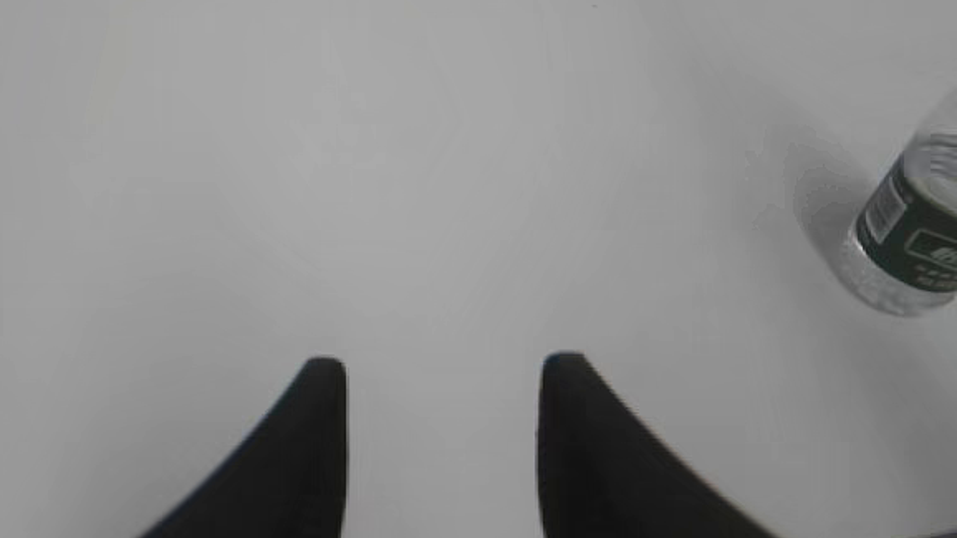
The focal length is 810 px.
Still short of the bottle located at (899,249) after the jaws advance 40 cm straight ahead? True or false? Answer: False.
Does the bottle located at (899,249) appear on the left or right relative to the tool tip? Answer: The answer is right.
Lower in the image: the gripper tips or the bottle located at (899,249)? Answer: The gripper tips are lower in the image.
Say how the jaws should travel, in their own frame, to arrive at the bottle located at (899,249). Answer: It's 23.1 cm to the right, 10.5 cm down and 27.2 cm forward in the gripper's frame.
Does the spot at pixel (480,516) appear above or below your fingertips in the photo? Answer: In the photo, the spot at pixel (480,516) is below the fingertips.
